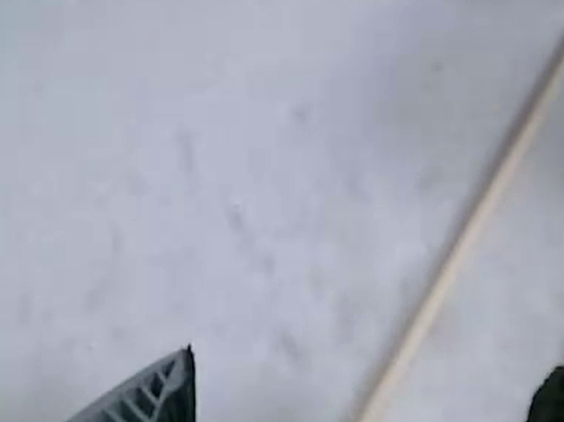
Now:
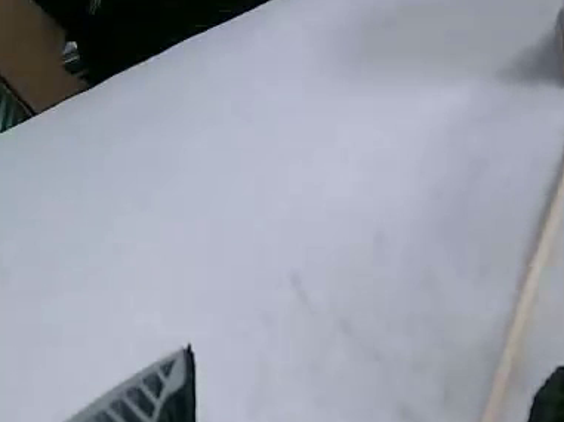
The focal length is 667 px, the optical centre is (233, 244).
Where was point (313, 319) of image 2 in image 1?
[199, 207]
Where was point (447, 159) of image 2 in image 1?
[407, 39]
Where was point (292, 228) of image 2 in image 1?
[195, 87]
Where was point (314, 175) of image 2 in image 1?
[237, 24]
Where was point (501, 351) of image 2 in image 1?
[426, 293]
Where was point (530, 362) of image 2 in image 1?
[460, 313]
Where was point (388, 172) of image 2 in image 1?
[331, 40]
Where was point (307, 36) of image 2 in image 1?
out of view
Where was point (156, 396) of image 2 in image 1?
on the gripper
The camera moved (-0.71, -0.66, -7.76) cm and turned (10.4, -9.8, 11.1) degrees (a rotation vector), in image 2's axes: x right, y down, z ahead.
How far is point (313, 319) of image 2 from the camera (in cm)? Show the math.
In image 1: (199, 207)
Lens distortion: small
Without the rotation = (199, 207) rotated by (-10.4, 9.8, -11.1) degrees = (319, 324)
Disparity in x = 319 - 313 = 6 px, too small to triangulate
Depth by eye: about 32.2 cm
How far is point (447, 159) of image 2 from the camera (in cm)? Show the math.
In image 1: (407, 39)
Lens distortion: small
Without the rotation = (407, 39) rotated by (-10.4, 9.8, -11.1) degrees = (492, 117)
Disparity in x = 492 - 447 = 45 px
Pixels from centre = 492 - 233 = 259 px
Depth = (focal length * move right - pixels from centre * move ahead) / disparity = (667 * (-0.71) - 259 * (-7.76)) / 45 = (-473.57 - (-2009.84)) / 45 = 1536.27 / 45 = 34.1 cm
